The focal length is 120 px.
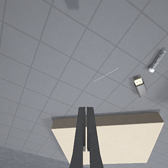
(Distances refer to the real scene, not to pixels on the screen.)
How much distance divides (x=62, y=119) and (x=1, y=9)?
0.226 metres

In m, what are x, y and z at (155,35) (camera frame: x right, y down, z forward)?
(0.100, -0.068, 0.160)

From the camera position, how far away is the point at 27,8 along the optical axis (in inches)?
5.79

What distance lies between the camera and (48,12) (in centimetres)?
14.9

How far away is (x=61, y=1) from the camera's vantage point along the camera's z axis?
5.55 inches

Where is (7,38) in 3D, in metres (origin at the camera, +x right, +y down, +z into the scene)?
(-0.112, -0.066, 0.171)

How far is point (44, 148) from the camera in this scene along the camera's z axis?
14.61 inches

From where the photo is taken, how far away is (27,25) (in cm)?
15.9

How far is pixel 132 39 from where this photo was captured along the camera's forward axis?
0.165 meters

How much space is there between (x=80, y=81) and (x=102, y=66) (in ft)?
0.154

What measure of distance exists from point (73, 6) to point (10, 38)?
0.102m

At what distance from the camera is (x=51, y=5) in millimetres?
144

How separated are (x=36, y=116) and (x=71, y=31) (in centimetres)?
21.2

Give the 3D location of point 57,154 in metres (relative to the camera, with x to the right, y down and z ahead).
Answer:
(-0.088, 0.237, 0.396)

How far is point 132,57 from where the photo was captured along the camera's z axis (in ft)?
0.594

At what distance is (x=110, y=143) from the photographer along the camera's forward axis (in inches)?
11.39

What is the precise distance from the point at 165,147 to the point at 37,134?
37.7cm

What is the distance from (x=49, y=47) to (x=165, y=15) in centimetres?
16.3
